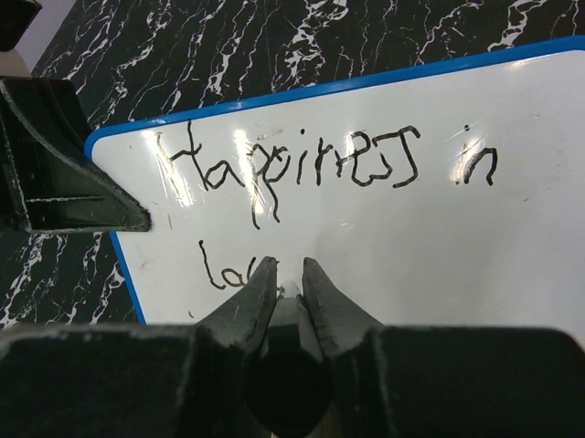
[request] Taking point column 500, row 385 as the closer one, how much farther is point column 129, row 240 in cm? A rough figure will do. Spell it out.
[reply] Twenty-three centimetres
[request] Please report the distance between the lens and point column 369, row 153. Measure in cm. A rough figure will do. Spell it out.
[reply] Nineteen centimetres
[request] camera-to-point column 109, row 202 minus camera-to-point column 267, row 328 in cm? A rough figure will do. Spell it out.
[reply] Sixteen centimetres
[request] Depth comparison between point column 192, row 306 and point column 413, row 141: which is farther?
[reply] Point column 192, row 306
